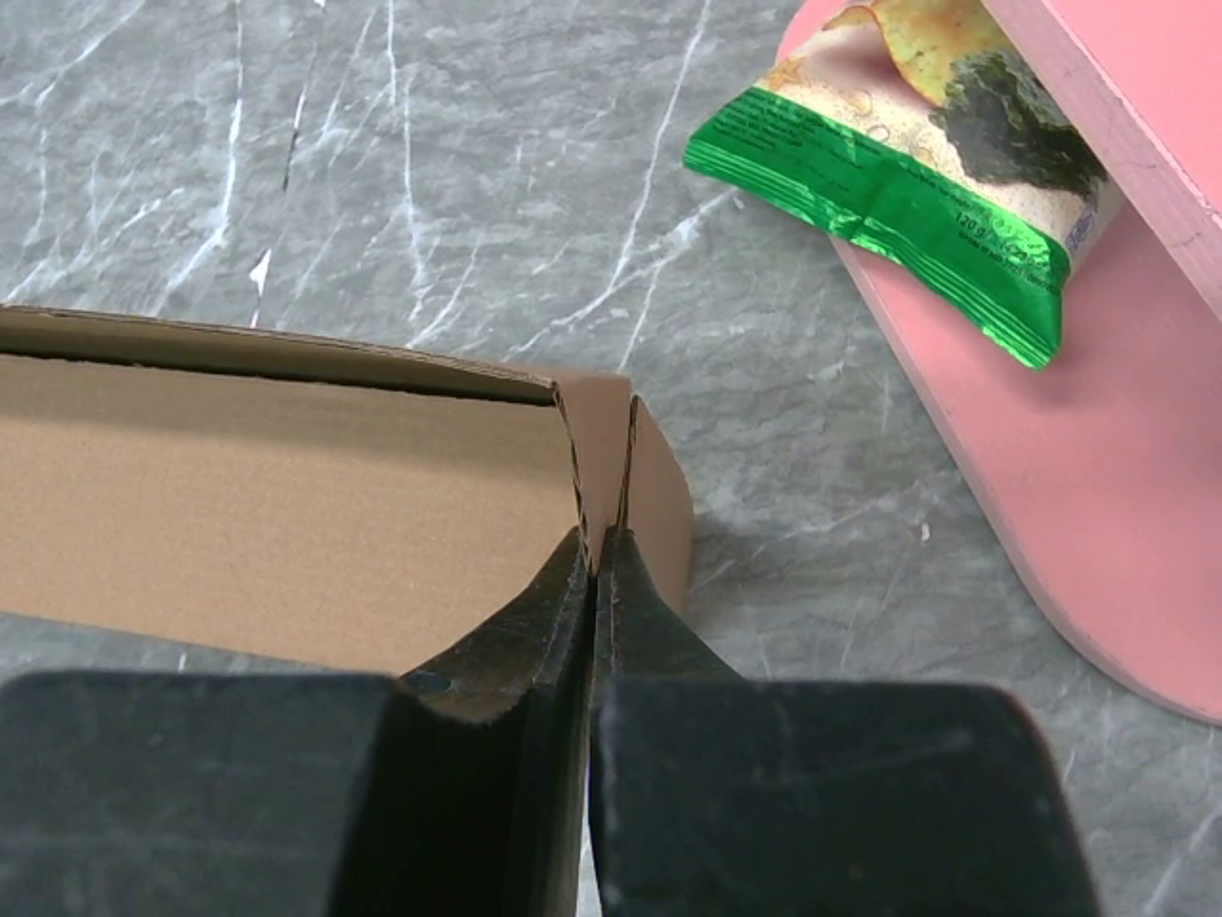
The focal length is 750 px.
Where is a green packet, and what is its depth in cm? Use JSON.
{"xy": [905, 132], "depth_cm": 27.5}
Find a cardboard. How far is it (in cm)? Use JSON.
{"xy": [316, 501], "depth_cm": 15.7}
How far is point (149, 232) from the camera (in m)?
0.431
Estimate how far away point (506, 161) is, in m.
0.410
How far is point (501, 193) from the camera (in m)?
0.404
